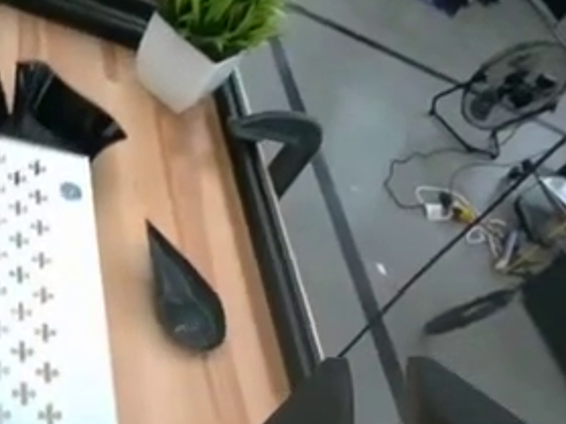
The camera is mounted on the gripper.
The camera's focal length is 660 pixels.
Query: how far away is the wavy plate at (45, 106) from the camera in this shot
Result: Around 18.5 in
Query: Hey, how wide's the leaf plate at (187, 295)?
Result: Around 1.5 in
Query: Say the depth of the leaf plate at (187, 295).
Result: Around 17.7 in
